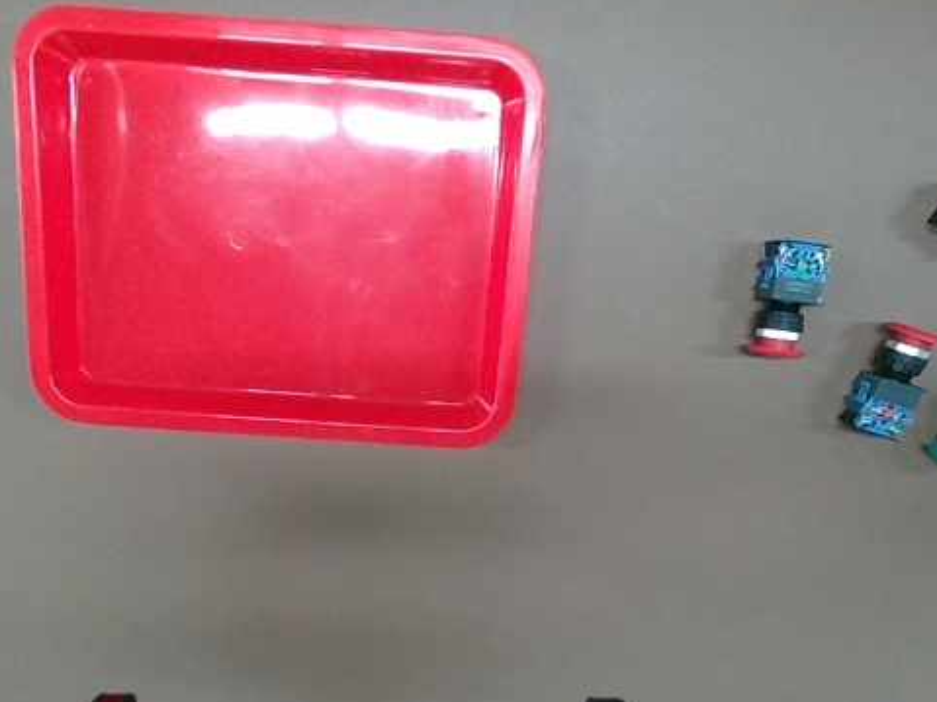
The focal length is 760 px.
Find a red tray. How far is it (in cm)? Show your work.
Pixel: (278, 223)
Opposite edges: (21, 211), (530, 247)
Apparent size = sqrt((530 - 21)^2 + (247 - 211)^2) = 510 px
Actual size: about 33.1 cm
Depth = focal length * actual size / apparent size = 760 * 33.1 / 510 = 49.3 cm
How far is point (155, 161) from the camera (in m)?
0.50
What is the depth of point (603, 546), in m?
0.58
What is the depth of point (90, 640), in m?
0.59
